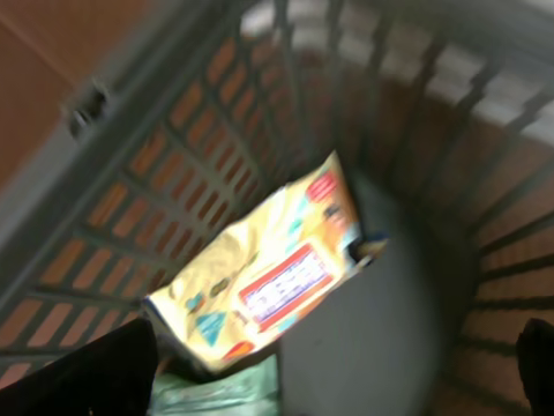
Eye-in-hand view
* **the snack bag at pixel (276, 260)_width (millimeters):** 104
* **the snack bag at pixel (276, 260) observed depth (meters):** 0.341
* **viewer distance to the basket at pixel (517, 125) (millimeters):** 255
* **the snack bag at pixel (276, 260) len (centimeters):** 19.3
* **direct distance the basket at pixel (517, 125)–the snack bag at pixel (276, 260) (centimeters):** 22.3
